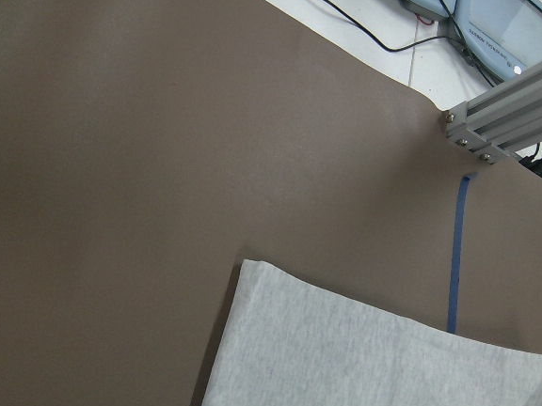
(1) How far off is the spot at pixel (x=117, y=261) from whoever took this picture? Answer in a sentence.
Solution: The distance between the camera and the spot at pixel (x=117, y=261) comes out to 25.3 cm.
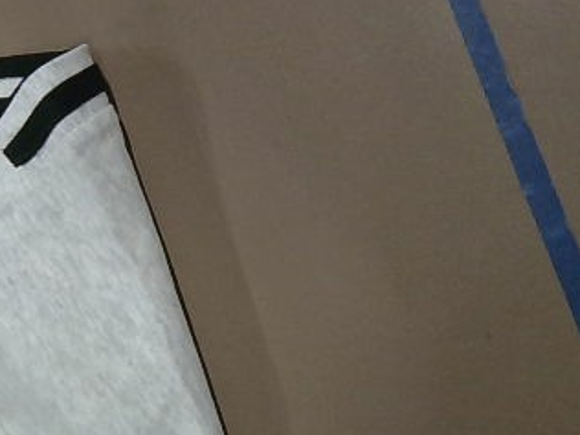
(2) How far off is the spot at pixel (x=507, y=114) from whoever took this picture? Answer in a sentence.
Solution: The distance between the camera and the spot at pixel (x=507, y=114) comes out to 30.4 cm.
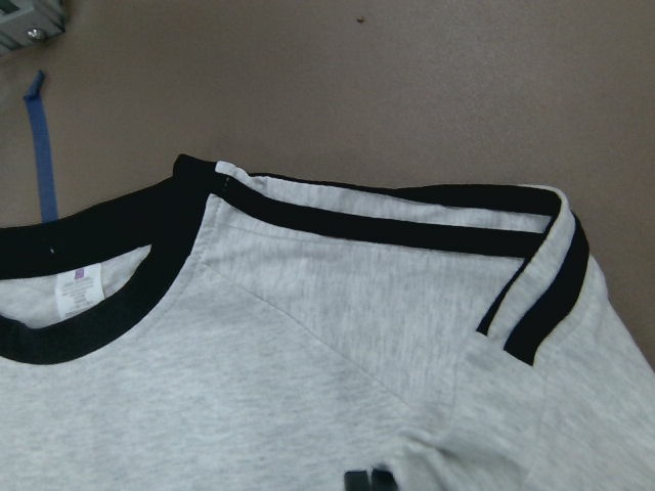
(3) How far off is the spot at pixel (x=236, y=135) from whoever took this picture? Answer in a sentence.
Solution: The distance between the camera and the spot at pixel (x=236, y=135) comes out to 24.1 cm.
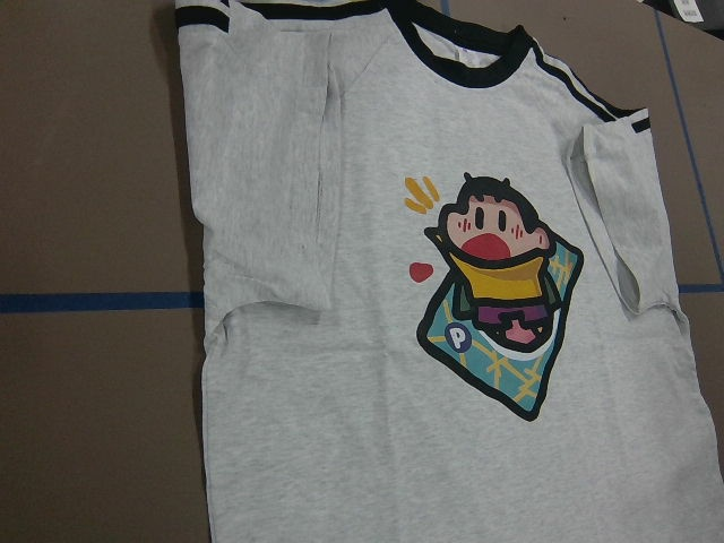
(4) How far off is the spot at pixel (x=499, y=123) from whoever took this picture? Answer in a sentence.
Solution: The distance between the camera and the spot at pixel (x=499, y=123) comes out to 50.3 cm.
